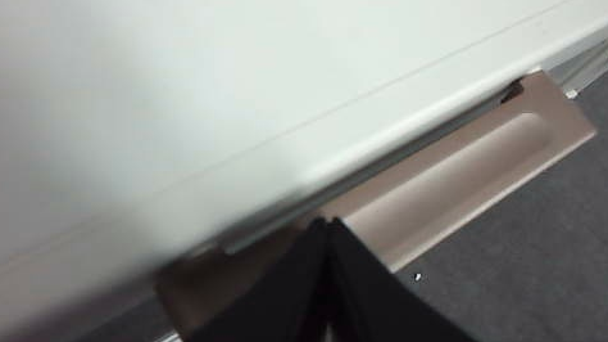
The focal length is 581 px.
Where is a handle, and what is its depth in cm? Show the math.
Position in the image: (471, 172)
Edge pixels: (439, 140), (484, 211)
Size in pixels = sqrt((484 - 439)^2 + (211 - 140)^2) = 84 px
True size: about 2.2 cm
Distance from the camera = focal length * true size / size in pixels = 581 * 2.2 / 84 = 15.2 cm
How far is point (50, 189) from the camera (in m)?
0.11
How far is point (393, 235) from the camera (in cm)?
14.5
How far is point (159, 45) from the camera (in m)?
0.13
